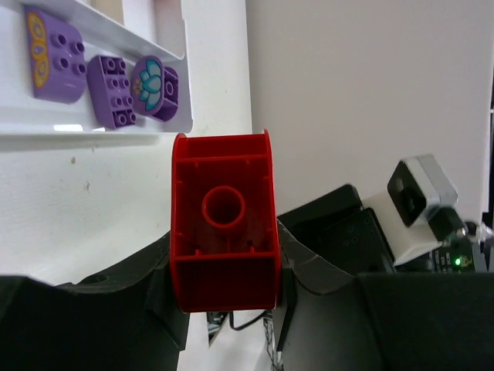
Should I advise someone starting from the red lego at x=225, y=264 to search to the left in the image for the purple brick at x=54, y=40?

yes

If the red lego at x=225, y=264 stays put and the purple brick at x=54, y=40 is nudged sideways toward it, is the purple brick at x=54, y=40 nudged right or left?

right

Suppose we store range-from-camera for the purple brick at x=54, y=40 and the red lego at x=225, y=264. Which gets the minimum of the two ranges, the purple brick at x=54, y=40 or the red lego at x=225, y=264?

the red lego

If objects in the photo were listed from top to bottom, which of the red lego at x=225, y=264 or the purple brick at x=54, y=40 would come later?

the red lego

